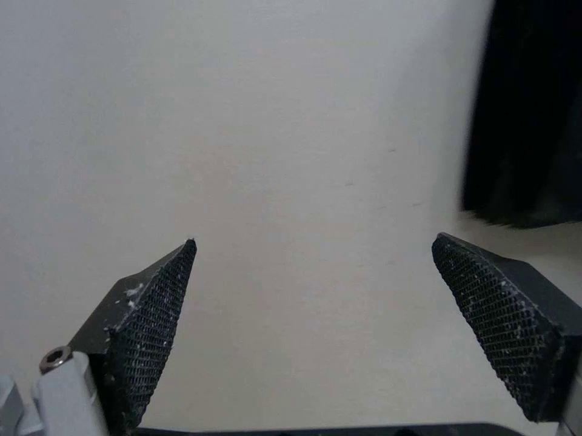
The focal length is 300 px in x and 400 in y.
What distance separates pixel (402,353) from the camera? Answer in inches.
Estimated at 16.5 inches.

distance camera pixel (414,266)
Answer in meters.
Roughly 0.398 meters from the viewpoint.

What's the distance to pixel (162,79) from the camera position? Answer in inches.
Looks like 14.4 inches.

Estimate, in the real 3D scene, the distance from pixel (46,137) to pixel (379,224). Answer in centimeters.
45.2 centimeters or so.

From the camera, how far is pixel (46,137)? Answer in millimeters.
Roughly 390 millimeters from the viewpoint.

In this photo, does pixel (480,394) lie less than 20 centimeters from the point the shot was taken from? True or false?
false

